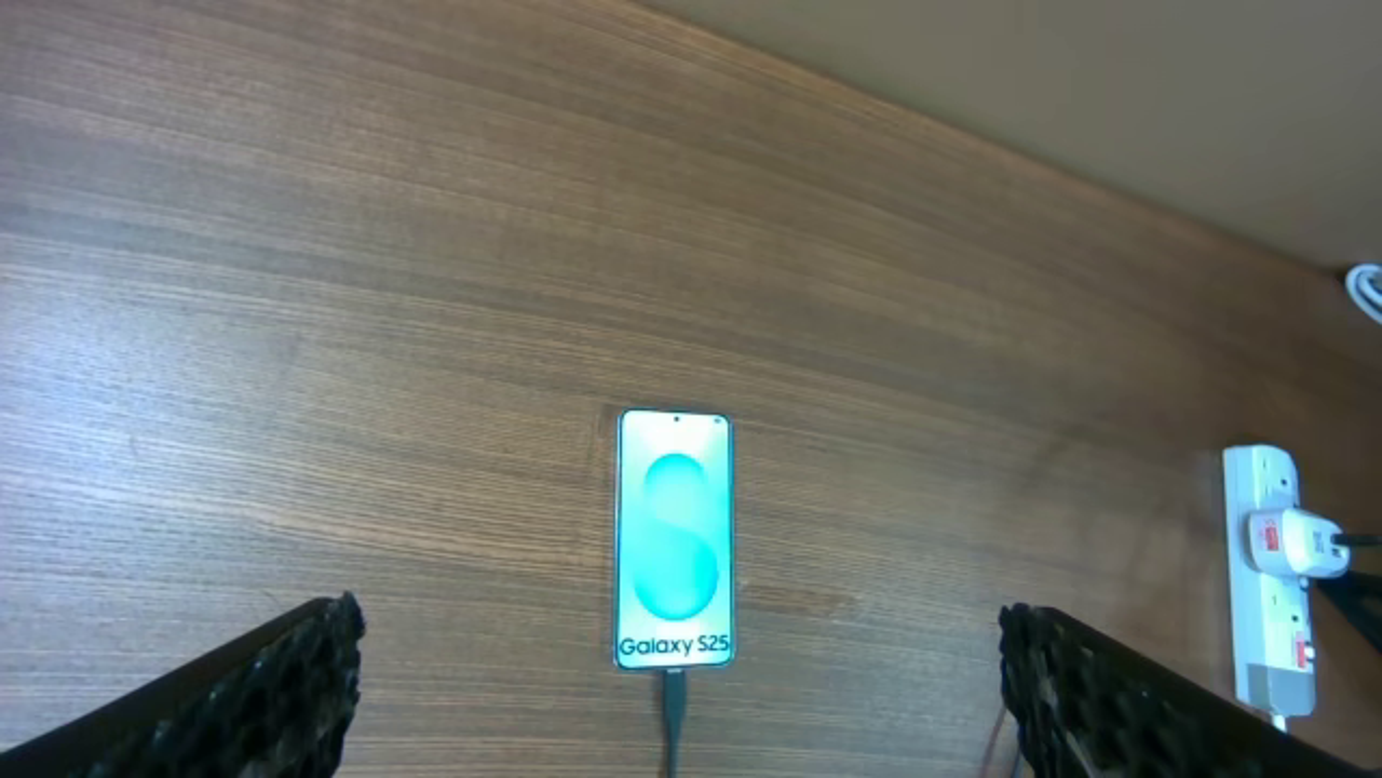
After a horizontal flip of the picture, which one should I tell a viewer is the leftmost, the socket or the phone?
The socket.
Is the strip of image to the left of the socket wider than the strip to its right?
Yes.
